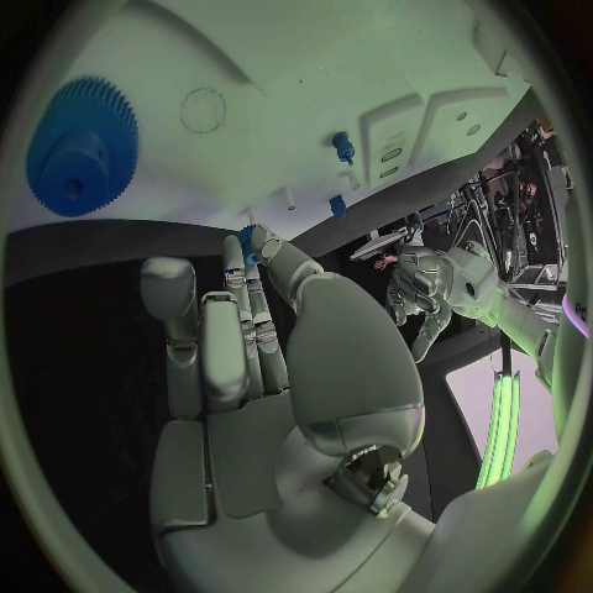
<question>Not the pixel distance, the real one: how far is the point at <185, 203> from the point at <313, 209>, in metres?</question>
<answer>0.169 m</answer>
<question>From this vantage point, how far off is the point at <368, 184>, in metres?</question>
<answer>0.195 m</answer>
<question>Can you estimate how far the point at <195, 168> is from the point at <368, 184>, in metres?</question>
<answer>0.207 m</answer>
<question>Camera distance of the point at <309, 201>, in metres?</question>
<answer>0.201 m</answer>
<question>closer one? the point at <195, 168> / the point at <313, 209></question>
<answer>The point at <195, 168></answer>
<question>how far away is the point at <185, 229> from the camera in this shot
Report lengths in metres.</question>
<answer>0.157 m</answer>
